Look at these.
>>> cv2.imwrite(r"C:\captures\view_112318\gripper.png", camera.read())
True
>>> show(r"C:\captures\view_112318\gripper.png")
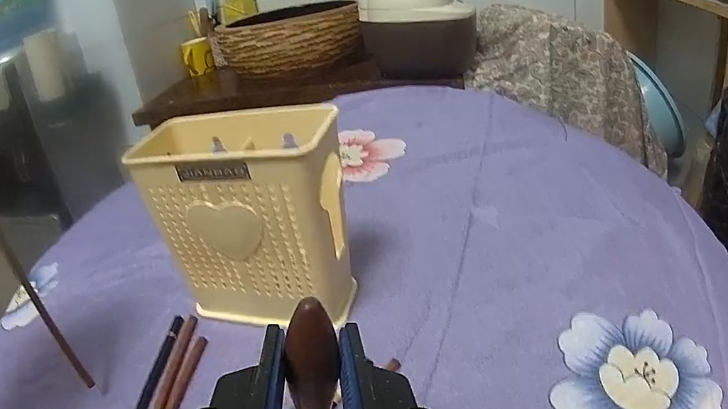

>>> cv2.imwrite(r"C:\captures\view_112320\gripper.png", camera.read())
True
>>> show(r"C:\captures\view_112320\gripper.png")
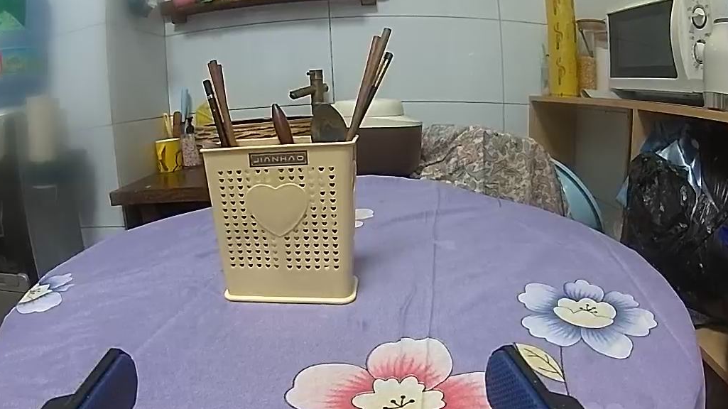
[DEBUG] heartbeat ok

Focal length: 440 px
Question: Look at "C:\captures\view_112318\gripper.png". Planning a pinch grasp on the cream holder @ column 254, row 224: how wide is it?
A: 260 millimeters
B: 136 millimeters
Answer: B

